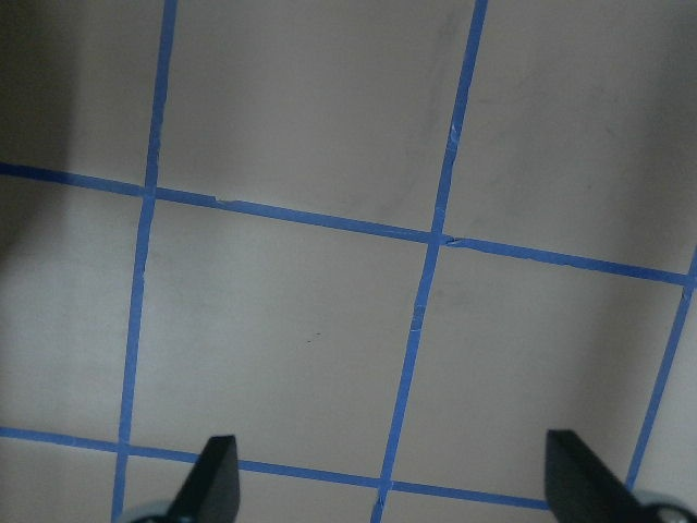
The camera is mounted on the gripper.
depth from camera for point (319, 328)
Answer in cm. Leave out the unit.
45.5
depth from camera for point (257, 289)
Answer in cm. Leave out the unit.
44.6
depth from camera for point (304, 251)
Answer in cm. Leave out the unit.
44.2
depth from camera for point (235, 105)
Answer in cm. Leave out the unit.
41.7
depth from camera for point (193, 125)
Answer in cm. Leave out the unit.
41.9
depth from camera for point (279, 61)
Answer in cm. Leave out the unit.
41.2
